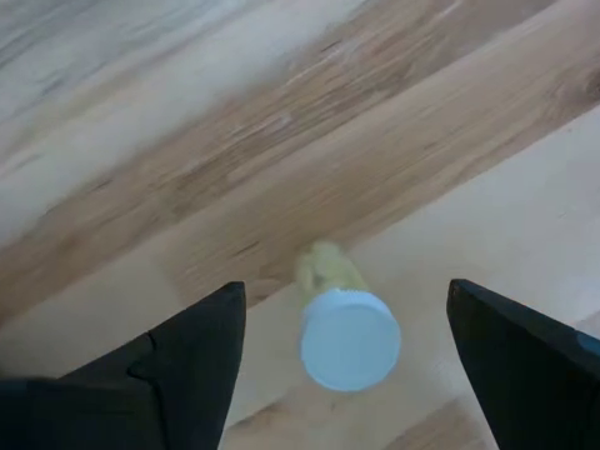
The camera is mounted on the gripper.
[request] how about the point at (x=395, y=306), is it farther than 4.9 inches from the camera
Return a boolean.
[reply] true
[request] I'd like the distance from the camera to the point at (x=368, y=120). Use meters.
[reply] about 0.149 meters
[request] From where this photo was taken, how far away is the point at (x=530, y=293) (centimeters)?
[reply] about 17.4 centimeters
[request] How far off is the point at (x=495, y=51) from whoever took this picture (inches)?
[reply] about 5.8 inches
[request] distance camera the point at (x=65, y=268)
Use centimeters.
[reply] about 15.2 centimeters
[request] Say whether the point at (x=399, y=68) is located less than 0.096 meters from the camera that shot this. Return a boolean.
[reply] false
